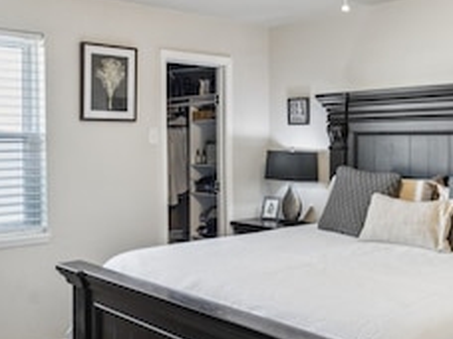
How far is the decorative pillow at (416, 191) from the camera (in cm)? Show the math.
Edge pixels: (398, 189), (439, 191)
Physical size ≈ 25.1 cm
Size in the image = √((439 - 398)² + (191 - 189)²) = 41 px
Focal length ≈ 600 px
Distance from the camera = focal length · physical size / size in the image = 600 · 25.1 / 41 = 367.3 cm
